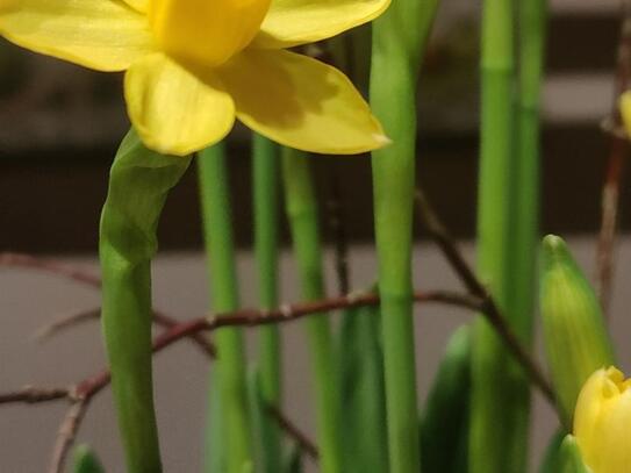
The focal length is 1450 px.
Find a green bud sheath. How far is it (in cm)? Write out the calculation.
Pixel: (571, 325)
Edges: (557, 237), (568, 425)
Size in the image = sqrt((568 - 557)^2 + (425 - 237)^2) = 188 px
Physical size: about 3.0 cm
Distance from the camera = focal length * physical size / size in the image = 1450 * 3.0 / 188 = 23.1 cm
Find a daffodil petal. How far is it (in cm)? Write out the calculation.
Pixel: (300, 102)
Edges: (221, 67), (387, 142)
Size in the image = sqrt((387 - 221)^2 + (142 - 67)^2) = 182 px
Physical size: about 2.5 cm
Distance from the camera = focal length * physical size / size in the image = 1450 * 2.5 / 182 = 19.9 cm
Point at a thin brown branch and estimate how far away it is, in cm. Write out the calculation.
Pixel: (481, 294)
Edges: (416, 192), (553, 403)
Size in the image = sqrt((553 - 416)^2 + (403 - 192)^2) = 252 px
Physical size: about 4.3 cm
Distance from the camera = focal length * physical size / size in the image = 1450 * 4.3 / 252 = 24.7 cm
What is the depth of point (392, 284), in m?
0.222
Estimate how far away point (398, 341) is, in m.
0.224
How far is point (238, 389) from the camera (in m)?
0.283
